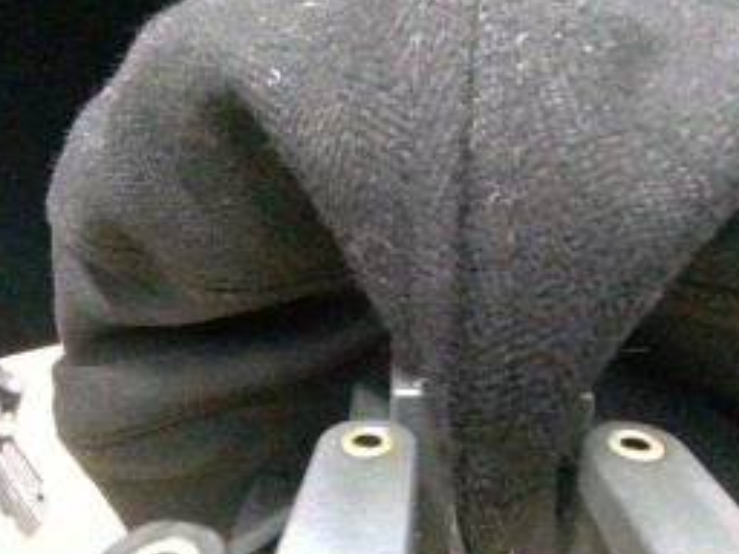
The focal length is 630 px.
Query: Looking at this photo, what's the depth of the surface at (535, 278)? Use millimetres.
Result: The depth is 62 mm.
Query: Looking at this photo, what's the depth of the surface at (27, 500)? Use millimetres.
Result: The depth is 270 mm.
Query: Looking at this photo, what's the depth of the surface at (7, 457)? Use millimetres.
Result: The depth is 268 mm.
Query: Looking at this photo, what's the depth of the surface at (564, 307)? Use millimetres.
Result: The depth is 62 mm.
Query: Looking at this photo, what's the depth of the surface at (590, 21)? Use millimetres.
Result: The depth is 66 mm.
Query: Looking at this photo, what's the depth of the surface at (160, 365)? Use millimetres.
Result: The depth is 98 mm.
